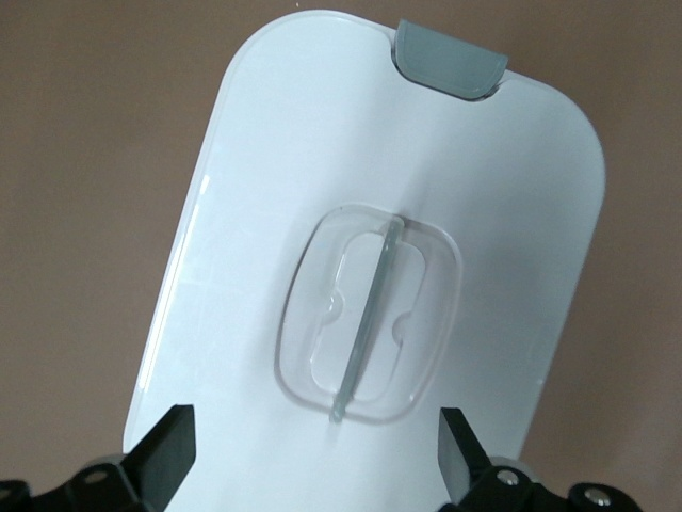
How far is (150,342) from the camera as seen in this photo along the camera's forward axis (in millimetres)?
243

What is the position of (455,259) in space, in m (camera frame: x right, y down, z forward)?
(0.067, -0.001, 0.248)

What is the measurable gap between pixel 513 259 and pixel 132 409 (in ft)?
0.811

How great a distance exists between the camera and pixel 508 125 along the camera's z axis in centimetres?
24.3

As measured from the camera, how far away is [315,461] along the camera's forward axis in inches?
9.92

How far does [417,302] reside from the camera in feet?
0.812

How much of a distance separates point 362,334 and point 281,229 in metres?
0.078

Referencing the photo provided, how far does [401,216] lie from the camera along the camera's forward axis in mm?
243

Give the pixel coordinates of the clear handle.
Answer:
(368, 316)

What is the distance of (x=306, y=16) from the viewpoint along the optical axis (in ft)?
0.758

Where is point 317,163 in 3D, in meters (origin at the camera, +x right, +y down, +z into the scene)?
(-0.016, -0.056, 0.240)

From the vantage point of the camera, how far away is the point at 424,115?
0.240 meters

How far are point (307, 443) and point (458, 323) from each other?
11.8cm

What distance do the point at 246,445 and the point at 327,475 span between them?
5.3cm

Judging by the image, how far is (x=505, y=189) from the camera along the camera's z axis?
0.247m
